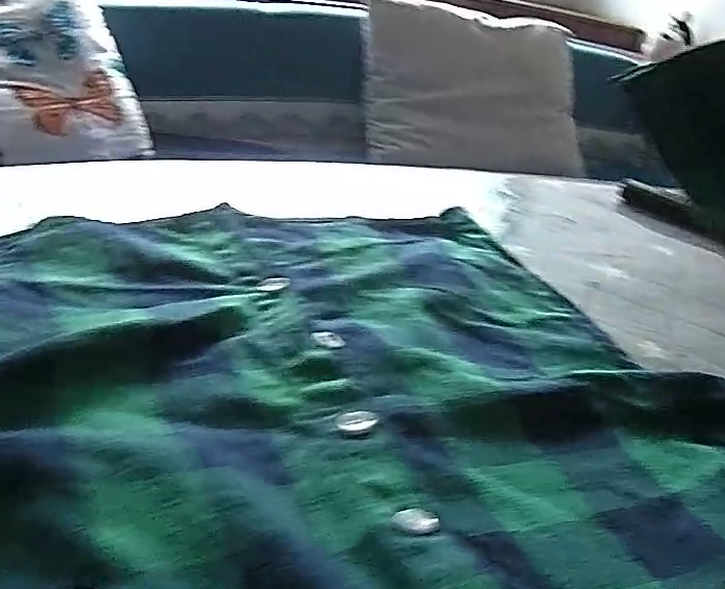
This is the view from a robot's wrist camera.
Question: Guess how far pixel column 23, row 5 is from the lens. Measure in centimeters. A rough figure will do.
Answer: Close to 154 centimeters.

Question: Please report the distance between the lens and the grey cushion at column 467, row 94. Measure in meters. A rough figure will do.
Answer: I'd say 1.94 meters.

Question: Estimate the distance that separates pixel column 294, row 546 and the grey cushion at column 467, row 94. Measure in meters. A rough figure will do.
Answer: Close to 1.83 meters.

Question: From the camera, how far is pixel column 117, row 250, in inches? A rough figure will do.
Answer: I'd estimate 17 inches.

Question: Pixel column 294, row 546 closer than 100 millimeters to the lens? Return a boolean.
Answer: false

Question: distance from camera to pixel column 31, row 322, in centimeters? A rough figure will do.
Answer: Approximately 35 centimeters.

